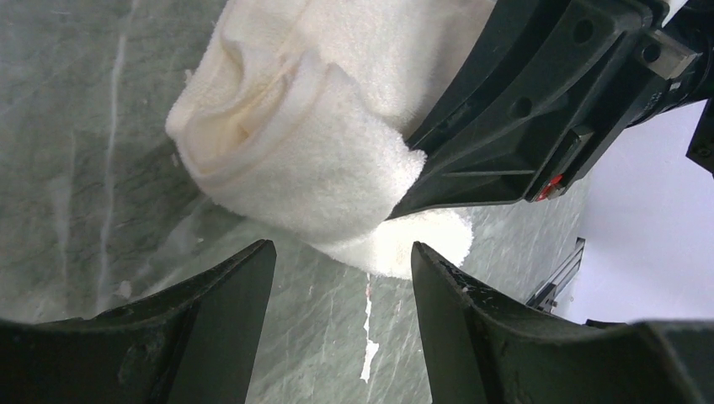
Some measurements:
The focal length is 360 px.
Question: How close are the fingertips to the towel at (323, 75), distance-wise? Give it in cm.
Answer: 7.0 centimeters

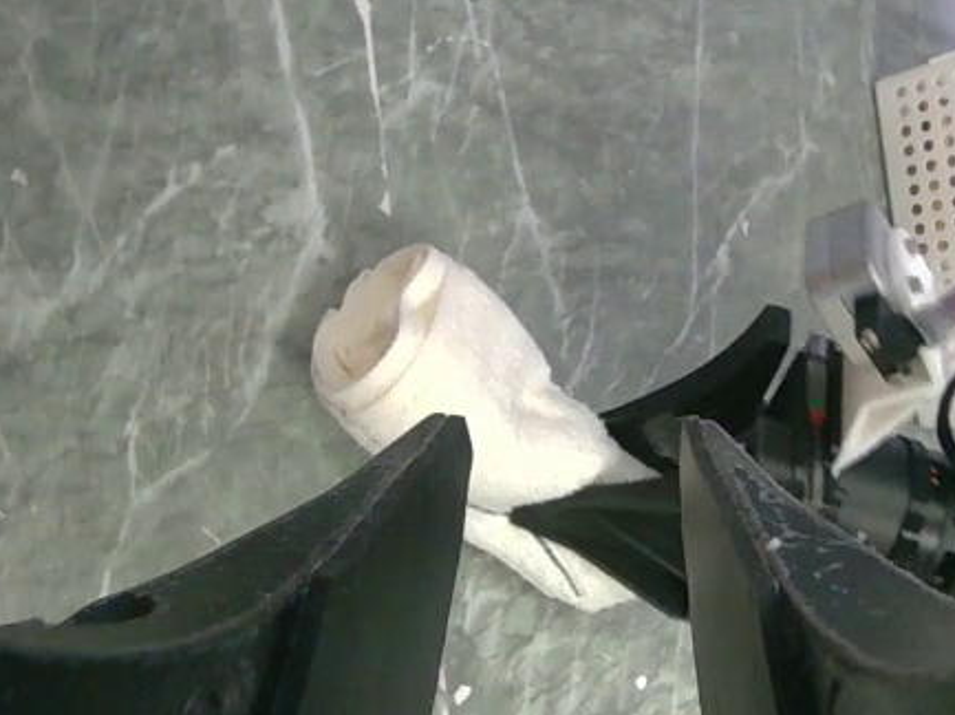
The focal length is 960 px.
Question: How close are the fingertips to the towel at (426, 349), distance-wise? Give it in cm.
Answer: 17.9 centimeters

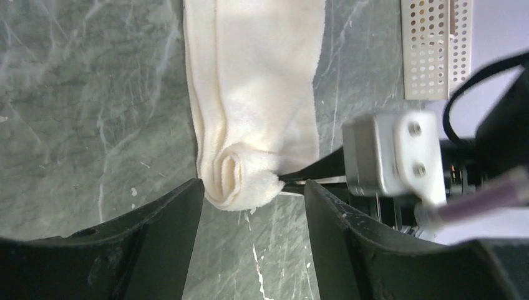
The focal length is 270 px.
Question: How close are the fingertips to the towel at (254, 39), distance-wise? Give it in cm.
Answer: 16.6 centimeters

